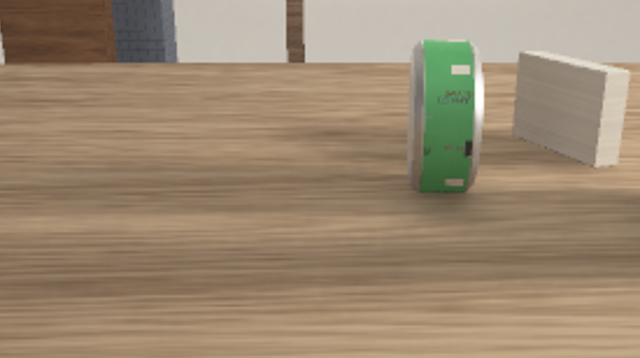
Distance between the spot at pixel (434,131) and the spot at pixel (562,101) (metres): 0.157 m
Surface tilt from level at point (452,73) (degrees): 44 degrees
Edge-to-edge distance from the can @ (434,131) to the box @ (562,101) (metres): 0.081 m
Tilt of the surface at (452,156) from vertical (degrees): 16 degrees
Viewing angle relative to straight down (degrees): 72 degrees
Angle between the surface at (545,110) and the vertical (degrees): 0 degrees
